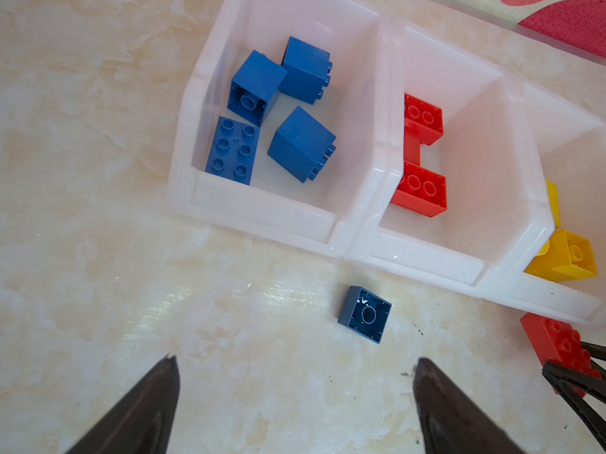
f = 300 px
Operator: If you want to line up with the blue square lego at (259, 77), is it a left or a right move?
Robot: left
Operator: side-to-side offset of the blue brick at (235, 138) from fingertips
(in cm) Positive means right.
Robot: -5
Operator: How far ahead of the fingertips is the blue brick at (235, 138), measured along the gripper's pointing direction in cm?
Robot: 16
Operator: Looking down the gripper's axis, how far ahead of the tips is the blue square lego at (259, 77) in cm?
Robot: 19
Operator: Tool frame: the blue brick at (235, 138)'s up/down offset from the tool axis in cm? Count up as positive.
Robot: 3
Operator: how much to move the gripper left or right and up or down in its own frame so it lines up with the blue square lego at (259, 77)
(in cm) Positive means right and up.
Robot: -3, 6
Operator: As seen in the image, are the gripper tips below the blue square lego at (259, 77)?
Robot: yes
